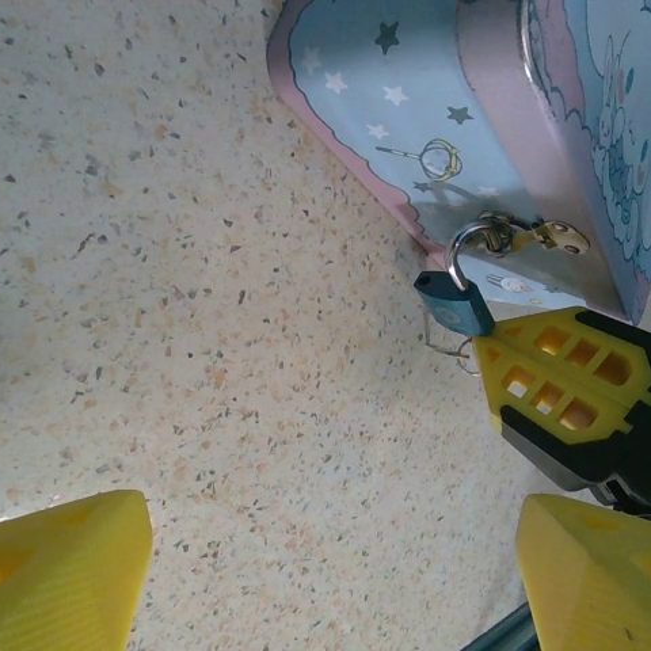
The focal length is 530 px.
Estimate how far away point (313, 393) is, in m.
0.19
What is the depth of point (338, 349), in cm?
19.3
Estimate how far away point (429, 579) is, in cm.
28.4
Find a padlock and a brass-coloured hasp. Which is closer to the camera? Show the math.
Padlock: at (453, 301), depth ~ 18.7 cm
Brass-coloured hasp: at (543, 238), depth ~ 16.7 cm
Compare the depths: 16.7 < 18.7
Answer: brass-coloured hasp
